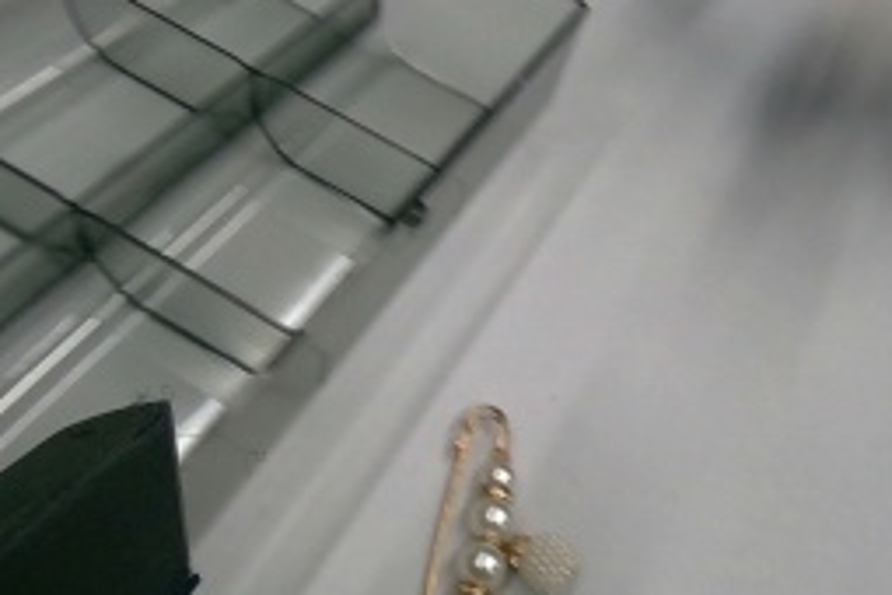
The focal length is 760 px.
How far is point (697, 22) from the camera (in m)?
0.288
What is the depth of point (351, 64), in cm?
23.1
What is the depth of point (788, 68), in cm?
28.6
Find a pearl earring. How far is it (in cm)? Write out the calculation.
Position in the image: (505, 554)
Opposite edges: (435, 527), (575, 555)
Apparent span = √((575 − 435)² + (555 − 527)²) = 143 px
True span ≈ 3.0 cm
Distance from the camera = focal length × true span ÷ apparent span = 760 × 3.0 ÷ 143 = 15.9 cm
